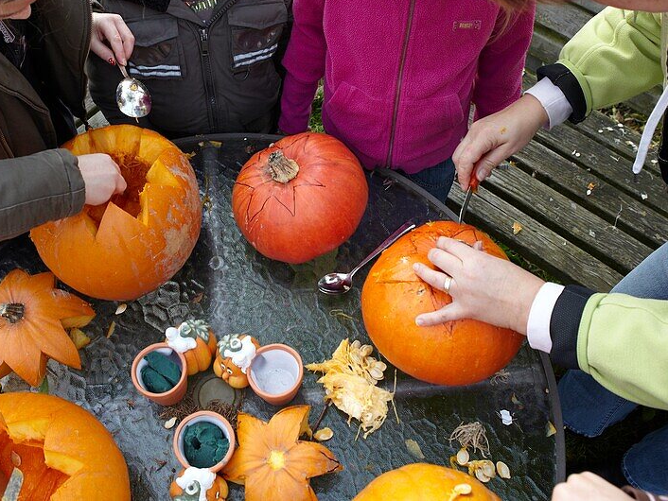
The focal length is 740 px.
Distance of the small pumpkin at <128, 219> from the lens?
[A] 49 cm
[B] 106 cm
[B]

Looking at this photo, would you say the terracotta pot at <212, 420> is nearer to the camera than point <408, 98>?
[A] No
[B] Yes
[B]

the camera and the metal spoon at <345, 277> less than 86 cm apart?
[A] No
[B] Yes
[A]

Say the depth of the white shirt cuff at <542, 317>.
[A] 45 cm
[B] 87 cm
[B]

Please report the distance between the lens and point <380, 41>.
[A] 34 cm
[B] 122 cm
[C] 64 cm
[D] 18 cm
[B]

